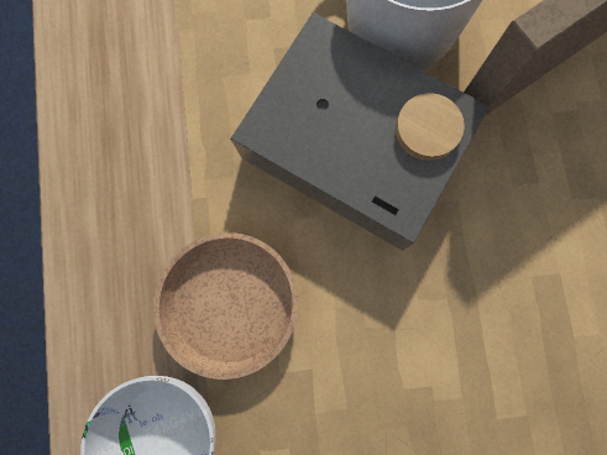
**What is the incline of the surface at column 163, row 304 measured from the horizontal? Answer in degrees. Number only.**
72

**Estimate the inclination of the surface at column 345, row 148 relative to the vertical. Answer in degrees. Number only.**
90

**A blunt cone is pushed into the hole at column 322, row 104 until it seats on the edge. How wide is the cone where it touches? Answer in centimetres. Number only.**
0.7

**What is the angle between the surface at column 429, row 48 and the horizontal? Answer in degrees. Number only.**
86

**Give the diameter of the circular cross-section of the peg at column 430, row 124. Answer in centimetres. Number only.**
3.8

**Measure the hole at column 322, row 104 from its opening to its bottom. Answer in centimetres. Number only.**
0.4

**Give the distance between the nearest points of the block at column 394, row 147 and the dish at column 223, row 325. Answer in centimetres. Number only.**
4.2

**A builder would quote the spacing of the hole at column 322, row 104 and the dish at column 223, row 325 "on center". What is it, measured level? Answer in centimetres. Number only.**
13.2

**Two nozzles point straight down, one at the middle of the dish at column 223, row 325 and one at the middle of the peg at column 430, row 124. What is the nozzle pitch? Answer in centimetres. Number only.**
15.9

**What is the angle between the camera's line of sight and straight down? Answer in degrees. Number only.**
9

